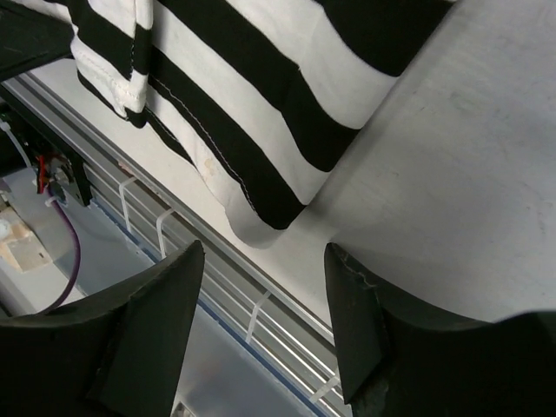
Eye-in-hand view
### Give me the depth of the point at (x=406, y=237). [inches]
That's 4.8 in.

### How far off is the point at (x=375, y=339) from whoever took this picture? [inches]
2.9 in, roughly.

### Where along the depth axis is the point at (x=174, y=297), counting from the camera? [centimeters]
It's about 10.6 cm away.

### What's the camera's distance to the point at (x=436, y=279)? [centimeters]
Close to 12.2 cm.

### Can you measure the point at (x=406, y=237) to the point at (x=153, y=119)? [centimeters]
approx 13.4 cm

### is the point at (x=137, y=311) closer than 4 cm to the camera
No

